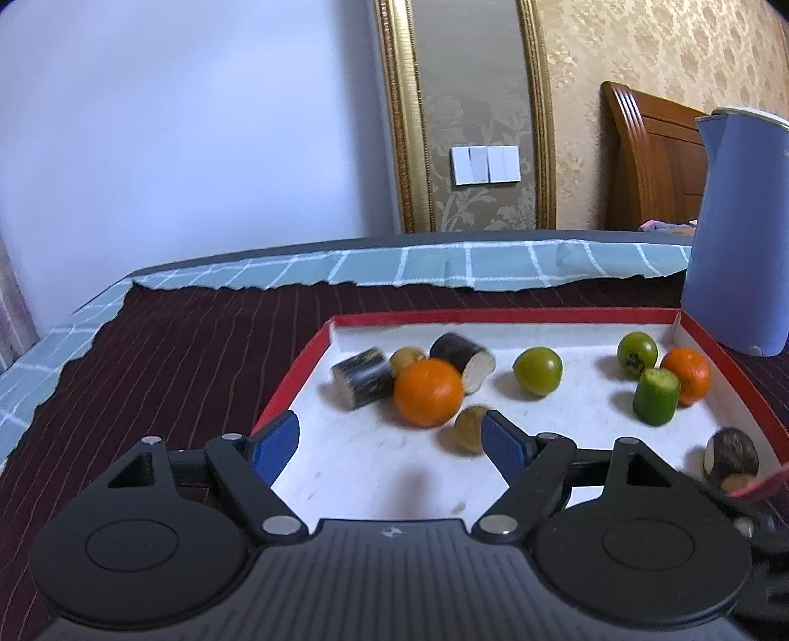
Operator: Does the orange fruit @ 428,390 fit in 0.06 metres of space side to side? Yes or no?
Robot: yes
Operator: Distance of the orange fruit @ 428,390 relative to the green tomato @ 636,352 in metres?
Robot: ~0.157 metres
Operator: If I'm looking through this camera, how far away is the green tomato @ 636,352 in metres?
Robot: ~0.226 metres
Operator: How far back from the lens is the orange fruit @ 428,390 in metres?
Robot: ~0.219 metres
